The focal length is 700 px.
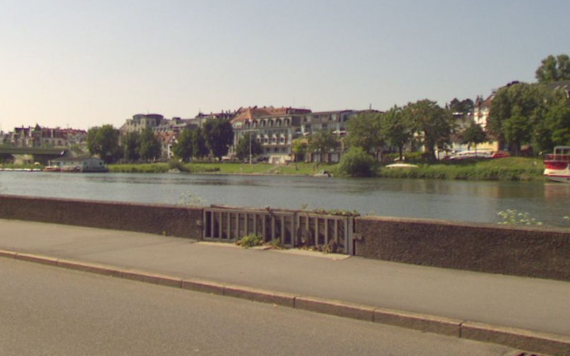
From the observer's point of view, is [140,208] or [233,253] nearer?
[233,253]

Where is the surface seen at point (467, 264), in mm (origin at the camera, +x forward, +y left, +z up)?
(9638, -2349, -1089)

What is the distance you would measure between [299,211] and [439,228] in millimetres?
2429

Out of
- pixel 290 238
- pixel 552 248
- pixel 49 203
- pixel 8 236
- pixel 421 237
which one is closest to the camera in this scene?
pixel 552 248

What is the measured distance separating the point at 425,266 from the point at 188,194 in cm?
571

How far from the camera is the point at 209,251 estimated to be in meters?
11.2

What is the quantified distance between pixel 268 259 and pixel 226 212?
1802 millimetres

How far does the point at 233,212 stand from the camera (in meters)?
11.9

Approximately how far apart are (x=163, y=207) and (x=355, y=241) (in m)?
3.99

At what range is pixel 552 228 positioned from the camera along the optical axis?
9084mm

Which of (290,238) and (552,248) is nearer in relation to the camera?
(552,248)

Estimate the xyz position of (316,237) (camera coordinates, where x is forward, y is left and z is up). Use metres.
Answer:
(11.19, -0.46, -0.89)

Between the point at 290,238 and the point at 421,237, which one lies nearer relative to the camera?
the point at 421,237

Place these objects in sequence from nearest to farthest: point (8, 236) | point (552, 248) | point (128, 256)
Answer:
point (552, 248)
point (128, 256)
point (8, 236)

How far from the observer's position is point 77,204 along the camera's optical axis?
14268mm

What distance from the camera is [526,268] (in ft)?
30.2

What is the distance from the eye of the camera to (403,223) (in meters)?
10.1

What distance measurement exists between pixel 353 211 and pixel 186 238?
10.9ft

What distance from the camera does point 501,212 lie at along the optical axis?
417 inches

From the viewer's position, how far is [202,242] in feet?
40.1

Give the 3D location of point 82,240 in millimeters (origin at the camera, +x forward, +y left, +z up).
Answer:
(12361, 3632, -1084)

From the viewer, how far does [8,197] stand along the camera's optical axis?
16150 mm

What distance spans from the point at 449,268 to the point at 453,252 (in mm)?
219
